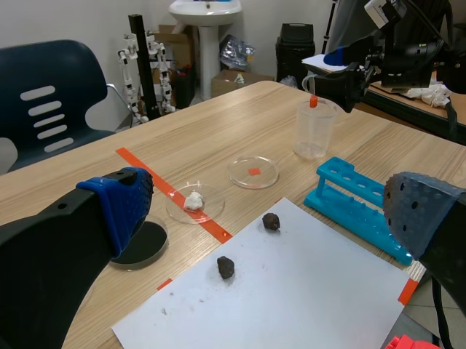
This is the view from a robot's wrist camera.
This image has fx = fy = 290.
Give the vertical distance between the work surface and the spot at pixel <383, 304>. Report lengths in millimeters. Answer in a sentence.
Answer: Its height is 0 mm.
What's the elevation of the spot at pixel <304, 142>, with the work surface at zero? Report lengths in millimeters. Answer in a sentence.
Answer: Its height is 35 mm.
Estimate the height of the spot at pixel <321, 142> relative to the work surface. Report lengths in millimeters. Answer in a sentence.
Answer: It's 39 mm up.
